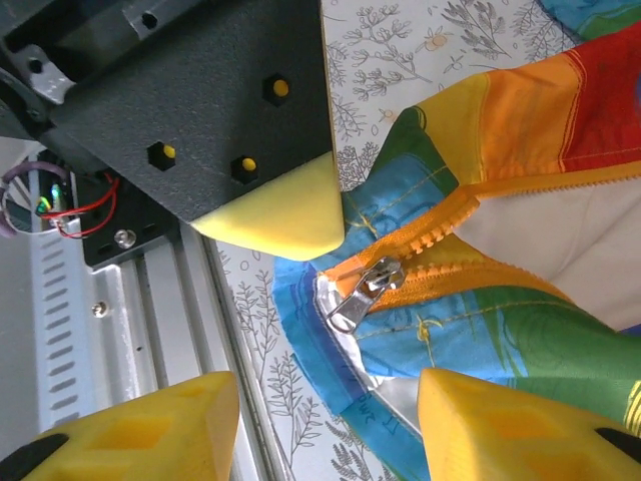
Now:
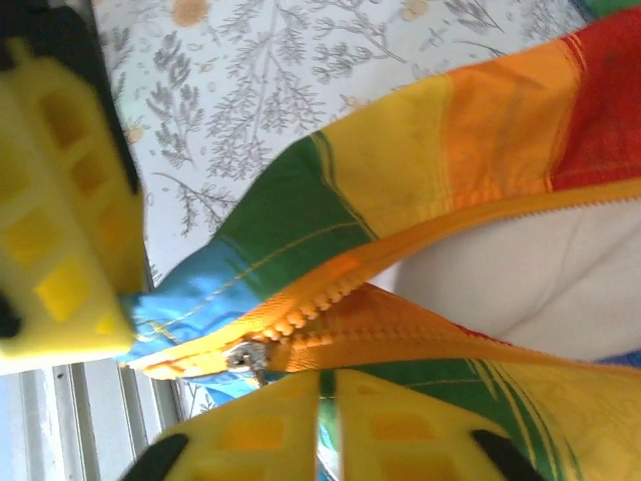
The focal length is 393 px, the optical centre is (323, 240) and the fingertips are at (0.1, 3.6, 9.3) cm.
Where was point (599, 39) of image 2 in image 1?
[593, 52]
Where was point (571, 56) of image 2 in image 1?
[573, 64]
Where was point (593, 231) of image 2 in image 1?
[603, 204]
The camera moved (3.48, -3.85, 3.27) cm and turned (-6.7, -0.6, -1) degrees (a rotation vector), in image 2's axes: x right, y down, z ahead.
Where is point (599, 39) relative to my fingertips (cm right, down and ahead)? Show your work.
Same point in image 1: (593, 52)
Lens distortion: small
Without the rotation = (593, 52) rotated by (6.7, 0.6, 1) degrees = (621, -5)
Disparity in y = -5 - 39 = -44 px
Pixels from centre = -5 - 240 = -245 px
Depth = (focal length × move down - pixels from centre × move ahead) / disparity = (393 × (-3.85) - (-245) × 3.27) / (-44) = (-1513.05 - (-801.15)) / (-44) = -711.9 / (-44) = 16.2 cm
Right of the camera ≈ 11.6 cm
Down from the camera ≈ -8.4 cm
Offset = (right, down, depth) - fingertips = (11.6, -8.4, 16.2) - (0.1, 3.6, 9.3) = (11.5, -12.0, 6.9) cm
Would the fingertips close on that exact spot? no
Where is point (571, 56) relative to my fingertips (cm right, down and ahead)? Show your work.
Same point in image 1: (573, 64)
Lens distortion: small
Without the rotation = (573, 64) rotated by (6.7, 0.6, 1) degrees = (598, 9)
Disparity in y = 9 - 56 = -47 px
Pixels from centre = 9 - 240 = -231 px
Depth = (focal length × move down - pixels from centre × move ahead) / disparity = (393 × (-3.85) - (-231) × 3.27) / (-47) = (-1513.05 - (-755.37)) / (-47) = -757.68 / (-47) = 16.1 cm
Right of the camera ≈ 10.3 cm
Down from the camera ≈ -7.6 cm
Offset = (right, down, depth) - fingertips = (10.3, -7.6, 16.1) - (0.1, 3.6, 9.3) = (10.2, -11.2, 6.8) cm
Would the fingertips close on that exact spot? no
